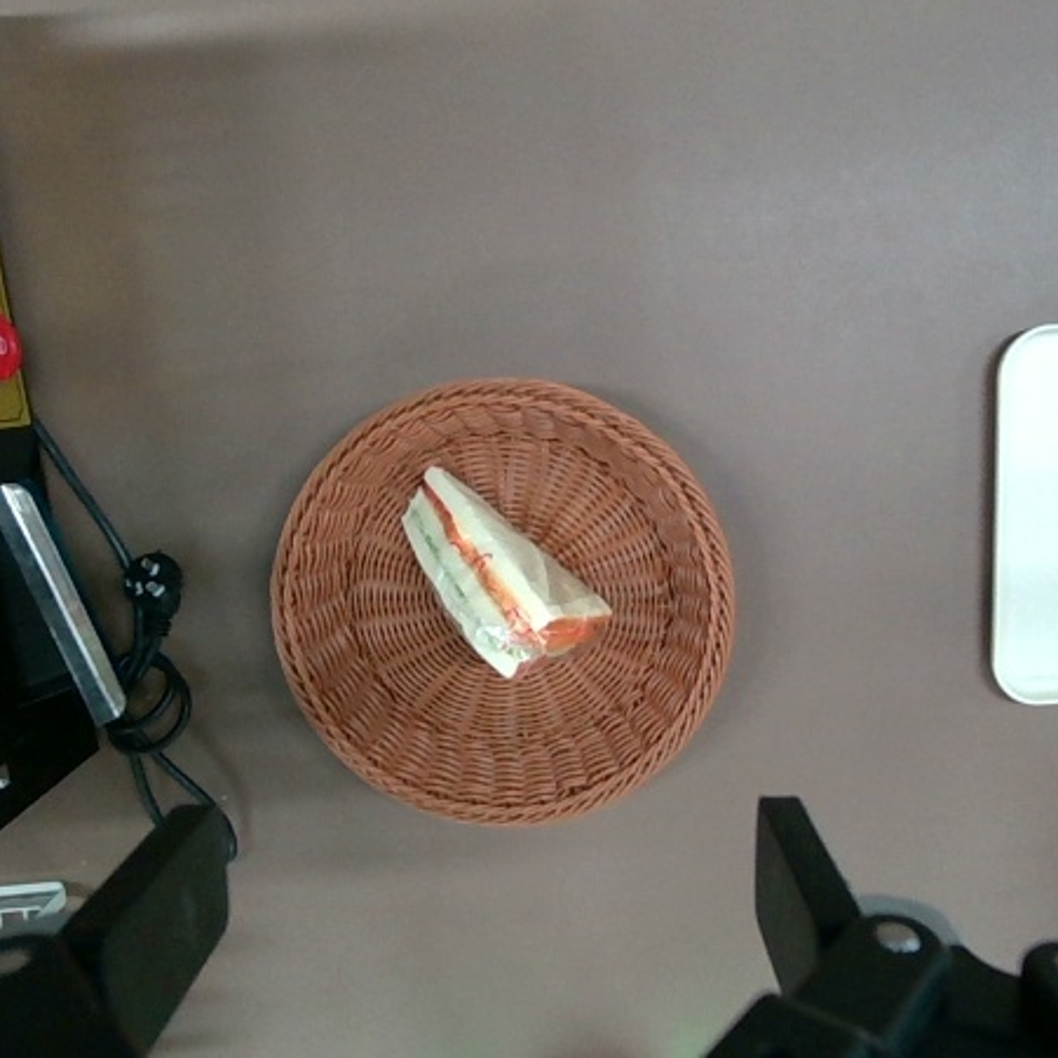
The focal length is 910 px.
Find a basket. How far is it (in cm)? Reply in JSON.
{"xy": [465, 742], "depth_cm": 63.5}
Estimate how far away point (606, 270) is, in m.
0.598
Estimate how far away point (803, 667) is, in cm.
64.8
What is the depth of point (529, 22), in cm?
57.2
